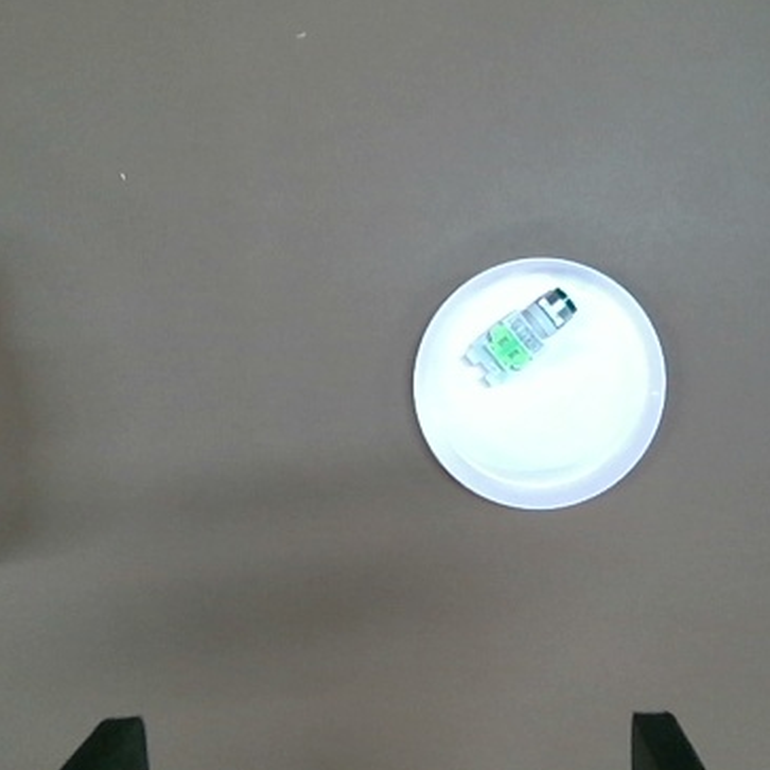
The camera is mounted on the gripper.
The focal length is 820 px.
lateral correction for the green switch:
Right
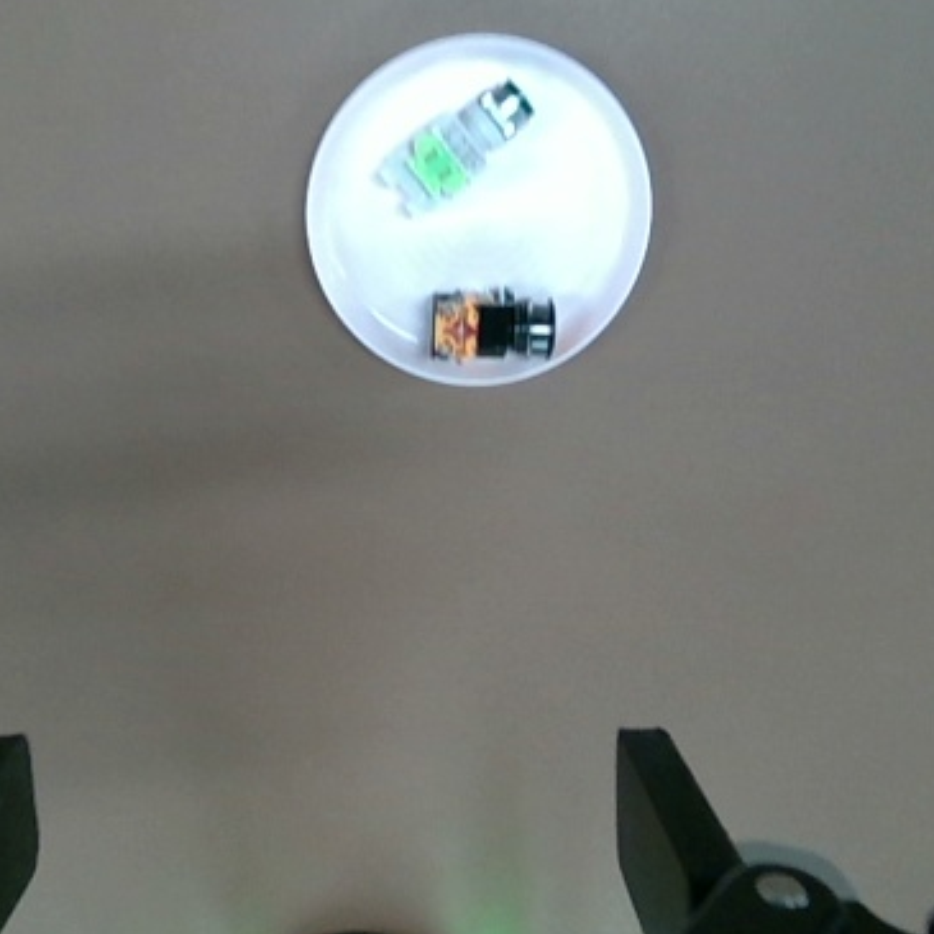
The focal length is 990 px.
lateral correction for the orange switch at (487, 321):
Right
